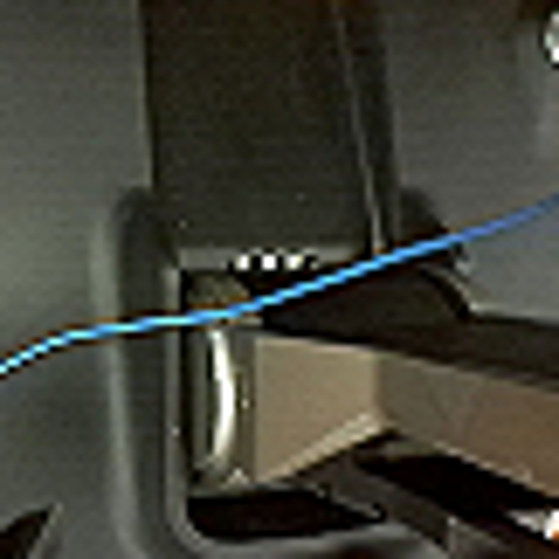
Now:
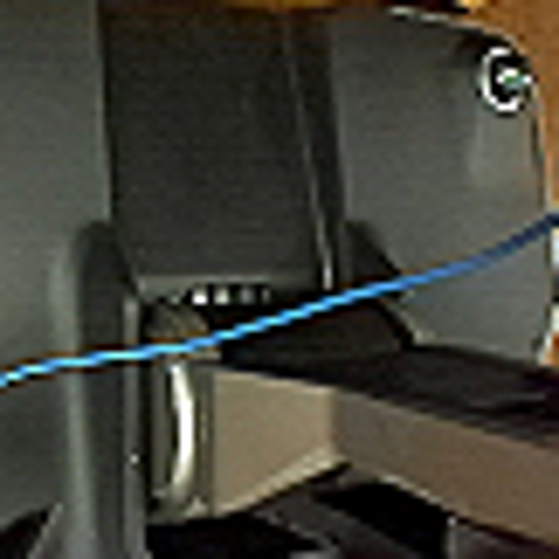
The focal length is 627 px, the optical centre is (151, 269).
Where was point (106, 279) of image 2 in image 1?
[146, 247]
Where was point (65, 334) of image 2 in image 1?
[106, 301]
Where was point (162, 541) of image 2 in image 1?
[205, 514]
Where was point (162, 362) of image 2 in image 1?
[203, 329]
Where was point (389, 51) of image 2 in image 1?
[447, 10]
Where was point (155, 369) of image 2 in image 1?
[195, 336]
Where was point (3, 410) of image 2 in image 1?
[45, 376]
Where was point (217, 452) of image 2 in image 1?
[258, 420]
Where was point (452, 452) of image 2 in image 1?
[505, 414]
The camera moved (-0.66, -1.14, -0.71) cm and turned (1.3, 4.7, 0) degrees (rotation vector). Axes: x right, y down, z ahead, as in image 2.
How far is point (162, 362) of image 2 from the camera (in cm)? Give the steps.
In image 1: (203, 329)
Lens distortion: small
Corrected for the turn = (203, 329) rotated by (-1.3, -4.7, 0) degrees = (152, 343)
Disparity in y = 343 - 362 = -19 px
Pixels from centre = 343 - 269 = 74 px
Depth = (focal length * move down - pixels from centre * move ahead) / disparity = (627 * (-1.14) - 74 * (-0.71)) / (-19) = (-714.78 - (-52.54)) / (-19) = -662.24 / (-19) = 34.9 cm
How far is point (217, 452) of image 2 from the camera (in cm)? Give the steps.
In image 1: (258, 420)
Lens distortion: small
Corrected for the turn = (258, 420) rotated by (-1.3, -4.7, 0) degrees = (206, 433)
Disparity in y = 433 - 452 = -19 px
Pixels from centre = 433 - 269 = 164 px
Depth = (focal length * move down - pixels from centre * move ahead) / disparity = (627 * (-1.14) - 164 * (-0.71)) / (-19) = (-714.78 - (-116.44)) / (-19) = -598.34 / (-19) = 31.5 cm
